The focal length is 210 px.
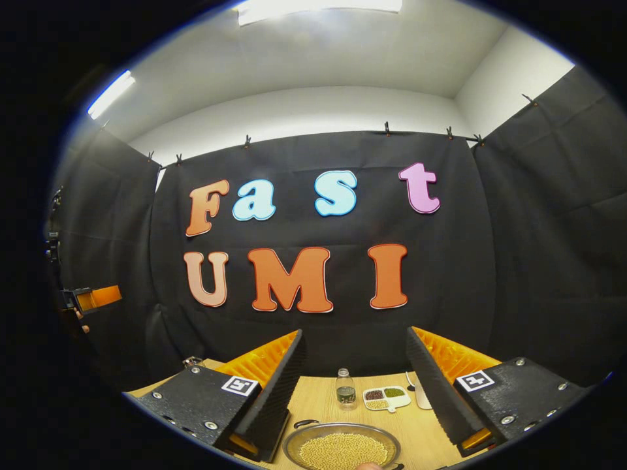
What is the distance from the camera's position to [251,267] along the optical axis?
0.799 metres

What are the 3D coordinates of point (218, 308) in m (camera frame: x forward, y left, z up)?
(0.786, 0.430, -0.351)

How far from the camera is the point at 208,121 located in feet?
4.291

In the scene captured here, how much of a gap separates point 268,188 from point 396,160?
0.585 metres

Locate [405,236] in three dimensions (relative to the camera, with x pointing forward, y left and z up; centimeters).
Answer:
(73.7, -35.0, -0.6)

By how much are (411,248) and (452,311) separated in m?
0.349

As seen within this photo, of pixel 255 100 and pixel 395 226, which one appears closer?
pixel 395 226

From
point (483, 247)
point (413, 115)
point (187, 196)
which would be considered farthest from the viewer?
point (413, 115)

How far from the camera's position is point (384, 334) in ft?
2.216

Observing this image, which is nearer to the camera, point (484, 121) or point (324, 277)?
point (324, 277)

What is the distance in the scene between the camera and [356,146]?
0.874m

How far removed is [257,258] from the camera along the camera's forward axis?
0.795 metres

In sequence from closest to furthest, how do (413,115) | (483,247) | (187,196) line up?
(483,247) < (187,196) < (413,115)

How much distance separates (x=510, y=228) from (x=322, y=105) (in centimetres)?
159.5

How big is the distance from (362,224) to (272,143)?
2.126 feet

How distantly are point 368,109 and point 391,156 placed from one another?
34.47 inches

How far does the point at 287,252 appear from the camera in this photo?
2.577 ft

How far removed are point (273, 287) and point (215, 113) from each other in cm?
167.6

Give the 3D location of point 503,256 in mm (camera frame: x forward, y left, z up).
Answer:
(595, -791, -98)

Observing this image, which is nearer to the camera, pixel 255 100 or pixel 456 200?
pixel 456 200

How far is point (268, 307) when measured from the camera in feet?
2.461

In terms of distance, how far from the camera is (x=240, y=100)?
1371mm

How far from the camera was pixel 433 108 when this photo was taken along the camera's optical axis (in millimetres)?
1268
